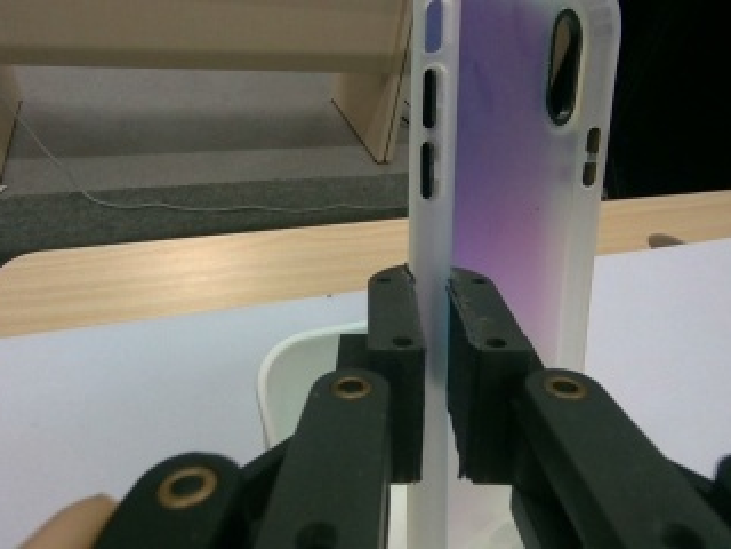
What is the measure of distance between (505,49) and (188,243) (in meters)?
0.292

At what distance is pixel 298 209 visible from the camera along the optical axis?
1476 millimetres

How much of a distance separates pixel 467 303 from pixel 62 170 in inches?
64.65

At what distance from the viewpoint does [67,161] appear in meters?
1.476

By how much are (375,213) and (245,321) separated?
4.079 feet

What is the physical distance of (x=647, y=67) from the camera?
1174 millimetres

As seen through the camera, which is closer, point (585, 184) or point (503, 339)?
point (503, 339)

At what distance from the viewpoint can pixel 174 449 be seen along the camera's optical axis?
0.761 ft

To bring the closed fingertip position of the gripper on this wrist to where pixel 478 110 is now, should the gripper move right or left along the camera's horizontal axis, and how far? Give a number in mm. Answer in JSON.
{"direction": "right", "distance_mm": 18}

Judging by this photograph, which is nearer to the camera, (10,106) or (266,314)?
(266,314)

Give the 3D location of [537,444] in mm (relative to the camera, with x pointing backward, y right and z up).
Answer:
(-66, 23, -23)

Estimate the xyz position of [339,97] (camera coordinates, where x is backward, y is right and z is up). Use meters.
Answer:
(-1.980, -0.103, 0.707)

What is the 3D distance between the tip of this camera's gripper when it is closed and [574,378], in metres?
0.045

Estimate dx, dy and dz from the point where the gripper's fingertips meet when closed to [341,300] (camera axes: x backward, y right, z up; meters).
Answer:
(-0.208, -0.029, -0.010)

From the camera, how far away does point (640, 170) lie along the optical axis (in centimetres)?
127.3

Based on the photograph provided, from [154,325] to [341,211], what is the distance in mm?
1233

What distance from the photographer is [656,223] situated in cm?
49.5

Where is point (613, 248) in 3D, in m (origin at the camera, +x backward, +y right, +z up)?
(-0.446, 0.228, 0.024)

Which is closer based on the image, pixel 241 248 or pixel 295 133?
pixel 241 248

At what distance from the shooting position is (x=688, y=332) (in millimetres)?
347

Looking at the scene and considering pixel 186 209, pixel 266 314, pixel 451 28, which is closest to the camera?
pixel 451 28

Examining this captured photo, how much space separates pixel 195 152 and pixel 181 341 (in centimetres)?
147.4

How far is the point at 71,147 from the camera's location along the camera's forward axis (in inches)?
60.23

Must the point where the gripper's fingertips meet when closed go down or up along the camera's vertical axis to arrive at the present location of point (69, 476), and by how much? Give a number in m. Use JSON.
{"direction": "down", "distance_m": 0.080}

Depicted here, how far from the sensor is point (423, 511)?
113 mm

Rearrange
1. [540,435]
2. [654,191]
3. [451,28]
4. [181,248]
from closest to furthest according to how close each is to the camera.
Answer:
1. [540,435]
2. [451,28]
3. [181,248]
4. [654,191]

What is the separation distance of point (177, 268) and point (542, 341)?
0.263m
